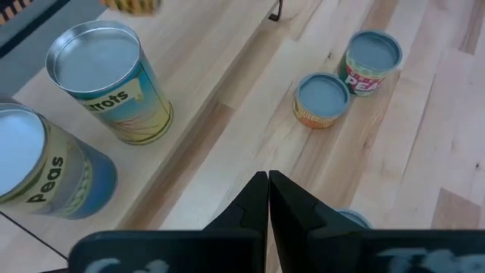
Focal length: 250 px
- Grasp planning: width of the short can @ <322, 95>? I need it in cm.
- 7.2 centimeters.
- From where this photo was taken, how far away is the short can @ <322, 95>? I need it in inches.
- 12.1 inches.
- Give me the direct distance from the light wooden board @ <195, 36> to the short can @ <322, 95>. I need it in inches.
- 7.0 inches.
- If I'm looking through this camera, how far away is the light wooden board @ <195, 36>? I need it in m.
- 0.316 meters.
